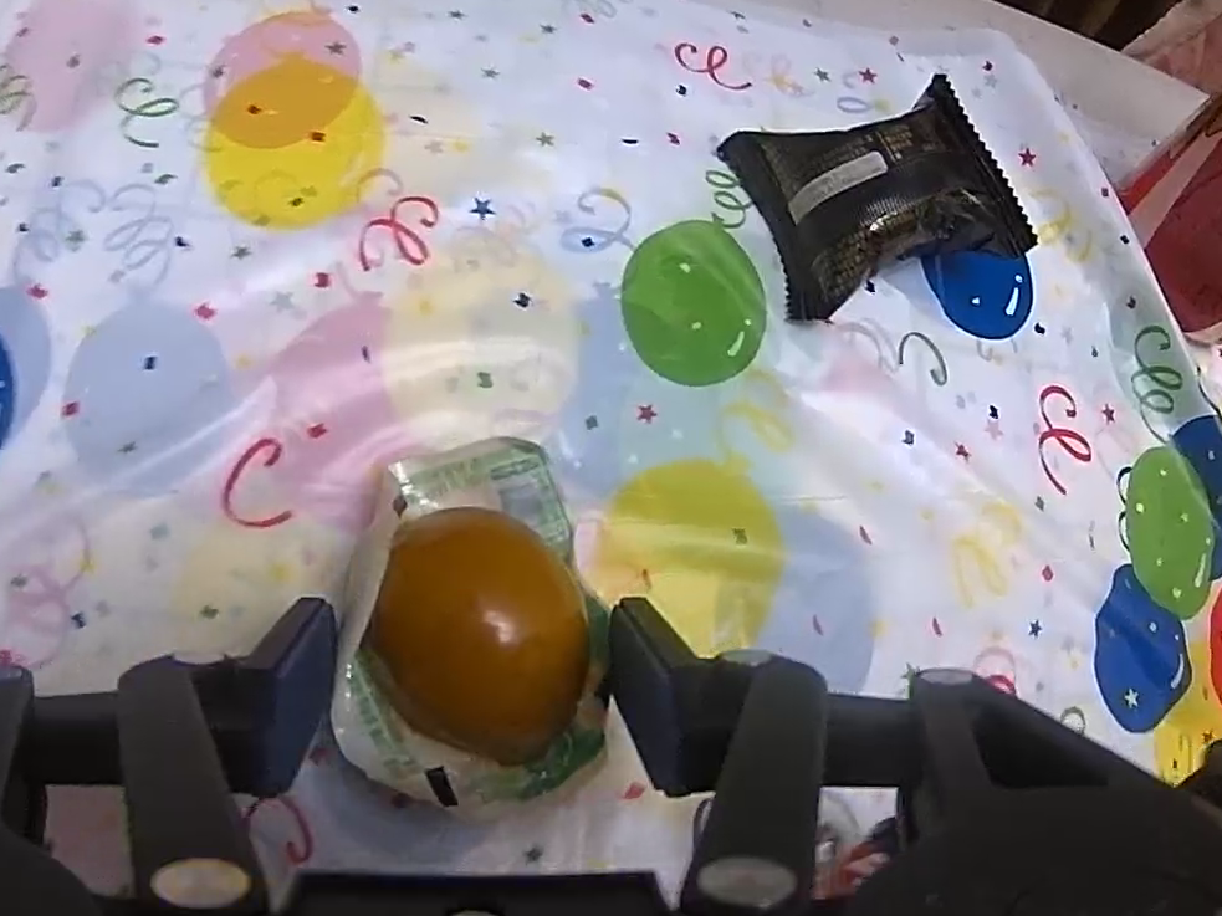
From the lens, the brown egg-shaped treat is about 0.140 m away.
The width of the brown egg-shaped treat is 0.035 m.
